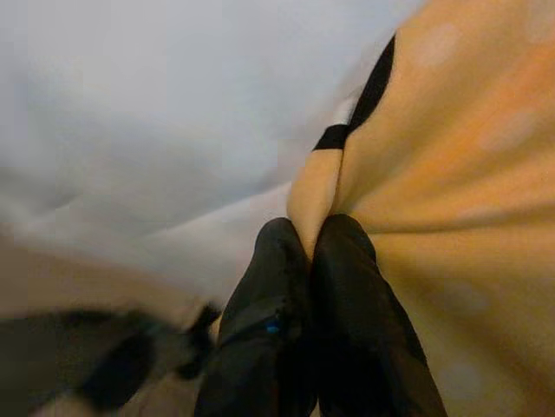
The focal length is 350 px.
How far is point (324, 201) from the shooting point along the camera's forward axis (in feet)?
0.264

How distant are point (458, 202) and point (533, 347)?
3.7cm

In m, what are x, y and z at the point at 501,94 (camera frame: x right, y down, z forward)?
(0.050, -0.025, 0.078)

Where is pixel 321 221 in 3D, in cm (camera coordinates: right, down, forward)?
(1.0, 0.4, 8.0)

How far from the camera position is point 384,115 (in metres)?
0.083

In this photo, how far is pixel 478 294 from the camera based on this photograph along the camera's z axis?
0.085 meters

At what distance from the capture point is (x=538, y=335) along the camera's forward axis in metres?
0.082

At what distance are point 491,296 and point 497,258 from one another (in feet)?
0.033

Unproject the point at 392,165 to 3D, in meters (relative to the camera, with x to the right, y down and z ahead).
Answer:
(0.028, -0.010, 0.086)

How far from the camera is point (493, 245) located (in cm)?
8.2

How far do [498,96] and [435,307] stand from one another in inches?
2.10

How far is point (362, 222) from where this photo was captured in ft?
0.312

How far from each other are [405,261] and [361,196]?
20mm

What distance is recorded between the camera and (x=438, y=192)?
0.087 metres

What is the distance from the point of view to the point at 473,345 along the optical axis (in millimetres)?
91

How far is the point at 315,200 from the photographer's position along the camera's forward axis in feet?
0.268
